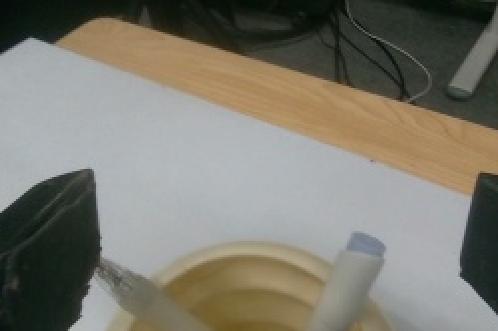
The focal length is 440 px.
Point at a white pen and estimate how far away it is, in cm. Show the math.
Pixel: (338, 309)
Edge pixels: (314, 313), (348, 329)
Size in the image = sqrt((348 - 314)^2 + (329 - 313)^2) = 38 px
Physical size: about 1.1 cm
Depth = focal length * physical size / size in the image = 440 * 1.1 / 38 = 12.7 cm
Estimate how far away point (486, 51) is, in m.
1.37
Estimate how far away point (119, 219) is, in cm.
29.8
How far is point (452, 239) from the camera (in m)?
0.26
